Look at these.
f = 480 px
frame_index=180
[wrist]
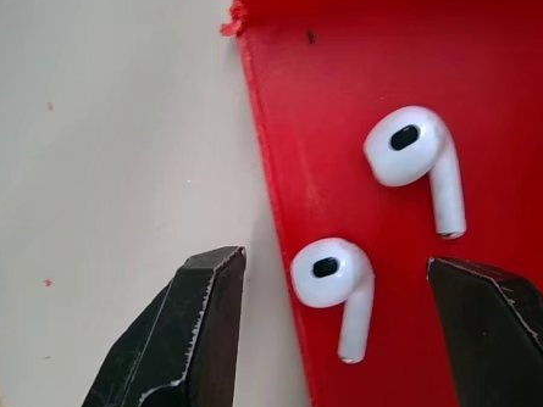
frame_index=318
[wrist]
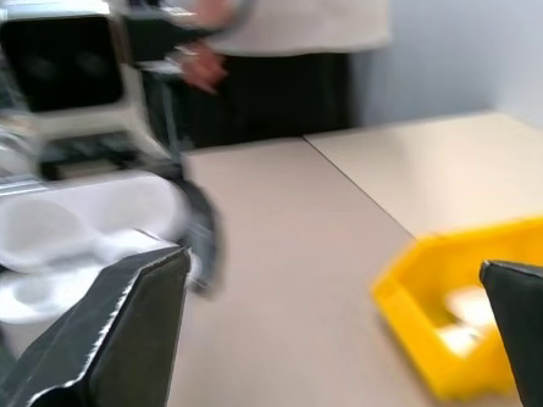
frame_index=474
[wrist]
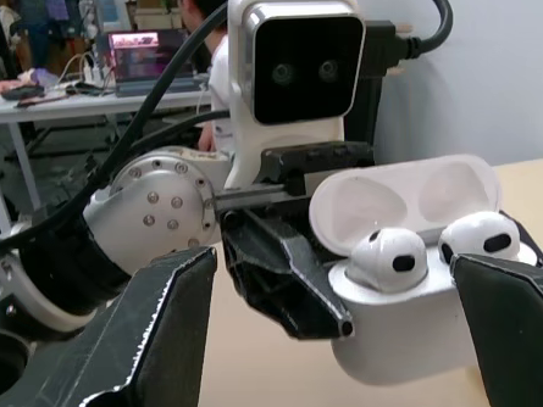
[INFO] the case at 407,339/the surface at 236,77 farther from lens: The surface at 236,77
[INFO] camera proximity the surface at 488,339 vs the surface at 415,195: The surface at 488,339
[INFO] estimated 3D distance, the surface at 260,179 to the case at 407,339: 9.3 cm
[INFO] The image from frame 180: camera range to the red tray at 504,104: 10.4 cm
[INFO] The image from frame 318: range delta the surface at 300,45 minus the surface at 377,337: 46.2 cm
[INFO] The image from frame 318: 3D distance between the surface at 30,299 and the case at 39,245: 1.5 cm
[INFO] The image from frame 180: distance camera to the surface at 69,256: 12.2 cm
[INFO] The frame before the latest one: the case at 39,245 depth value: 13.9 cm
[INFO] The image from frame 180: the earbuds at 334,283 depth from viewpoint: 10.2 cm
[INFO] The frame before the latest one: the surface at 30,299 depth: 13.2 cm
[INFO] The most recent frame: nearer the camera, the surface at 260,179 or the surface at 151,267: The surface at 151,267
